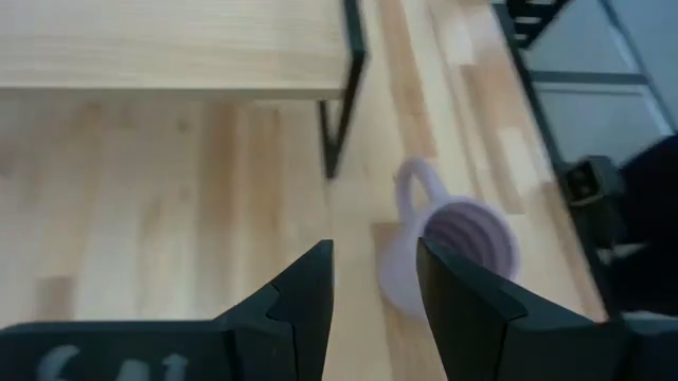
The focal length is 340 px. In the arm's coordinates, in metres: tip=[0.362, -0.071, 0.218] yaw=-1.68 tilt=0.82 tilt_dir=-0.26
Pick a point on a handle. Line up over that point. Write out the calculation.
Handle: pixel (415, 168)
Going straight down, the gripper lands at: (315, 324)
Error right in the picture ≈ 0.073 m
Error up in the picture ≈ 0.116 m
Picture right, in the arm's axes = (cos(yaw), sin(yaw)) = (cos(-1.68), sin(-1.68)) = (-0.109, -0.994)
Picture up, in the arm's axes = (-sin(yaw), cos(yaw)) = (0.994, -0.109)
Move = error right × picture right + error up × picture up = 0.073 × (-0.109, -0.994) + 0.116 × (0.994, -0.109) = (0.107, -0.085) m
Goal = tip + move = (0.362, -0.071) + (0.107, -0.085) = (0.469, -0.156) m
Distance to move = √(0.107² + (-0.085)²) = 0.137 m
Lined up to begin with (within 0.02 m)? 0.137 ≥ 0.02, so no
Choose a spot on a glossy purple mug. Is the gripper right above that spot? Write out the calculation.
Glossy purple mug: pixel (458, 221)
Going straight down, the gripper lands at: (315, 324)
Error right in the picture ≈ 0.102 m
Error up in the picture ≈ 0.069 m
Picture right, in the arm's axes = (cos(yaw), sin(yaw)) = (cos(-1.68), sin(-1.68)) = (-0.109, -0.994)
Picture up, in the arm's axes = (-sin(yaw), cos(yaw)) = (0.994, -0.109)
Move = error right × picture right + error up × picture up = 0.102 × (-0.109, -0.994) + 0.069 × (0.994, -0.109) = (0.057, -0.109) m
Goal = tip + move = (0.362, -0.071) + (0.057, -0.109) = (0.419, -0.180) m
Distance to move = √(0.057² + (-0.109)²) = 0.123 m
Lined up (within 0.02 m)? 0.123 ≥ 0.02, so no
